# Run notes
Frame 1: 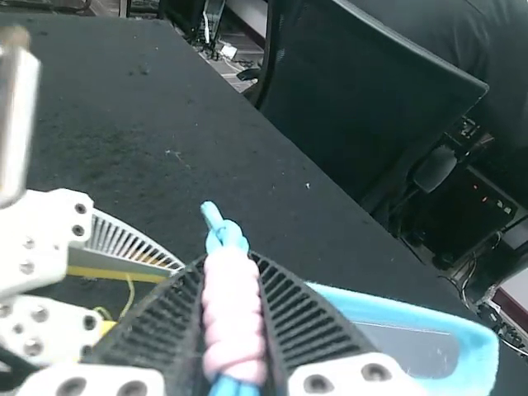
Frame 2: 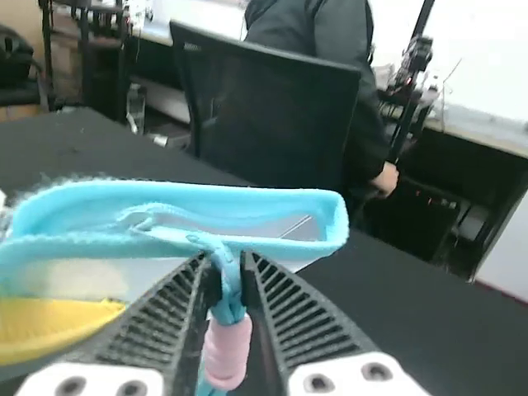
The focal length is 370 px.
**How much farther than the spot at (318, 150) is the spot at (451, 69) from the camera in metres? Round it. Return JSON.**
{"answer_m": 0.65}

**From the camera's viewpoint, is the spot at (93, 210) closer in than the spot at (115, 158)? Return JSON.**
{"answer": true}

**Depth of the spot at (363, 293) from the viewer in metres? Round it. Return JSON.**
{"answer_m": 0.37}

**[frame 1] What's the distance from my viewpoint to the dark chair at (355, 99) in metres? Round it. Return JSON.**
{"answer_m": 0.66}

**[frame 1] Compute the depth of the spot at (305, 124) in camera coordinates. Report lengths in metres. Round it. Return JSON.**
{"answer_m": 0.75}

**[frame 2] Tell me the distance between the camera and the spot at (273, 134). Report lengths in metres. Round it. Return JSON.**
{"answer_m": 0.74}

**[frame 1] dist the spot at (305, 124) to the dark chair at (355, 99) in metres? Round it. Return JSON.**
{"answer_m": 0.12}

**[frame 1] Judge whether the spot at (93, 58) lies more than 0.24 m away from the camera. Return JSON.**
{"answer": true}

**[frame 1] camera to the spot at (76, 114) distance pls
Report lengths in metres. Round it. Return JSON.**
{"answer_m": 0.42}

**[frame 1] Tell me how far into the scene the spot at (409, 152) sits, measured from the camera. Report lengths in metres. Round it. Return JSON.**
{"answer_m": 0.65}

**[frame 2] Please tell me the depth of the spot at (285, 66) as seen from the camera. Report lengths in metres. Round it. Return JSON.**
{"answer_m": 0.65}

